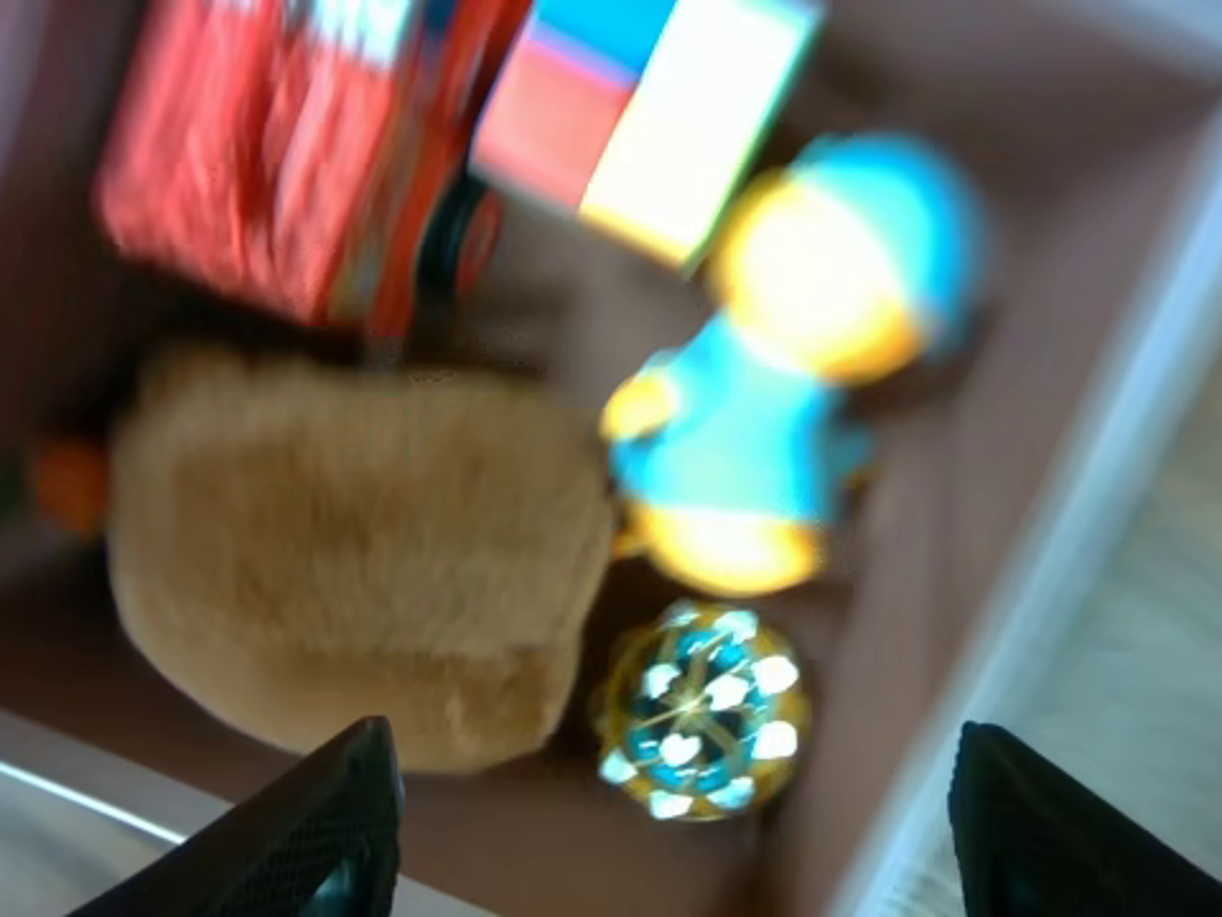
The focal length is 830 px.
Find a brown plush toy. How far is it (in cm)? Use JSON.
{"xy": [360, 518], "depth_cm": 15.1}
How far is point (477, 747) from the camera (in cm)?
15.7
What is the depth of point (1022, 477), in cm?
15.1
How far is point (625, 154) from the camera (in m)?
0.162
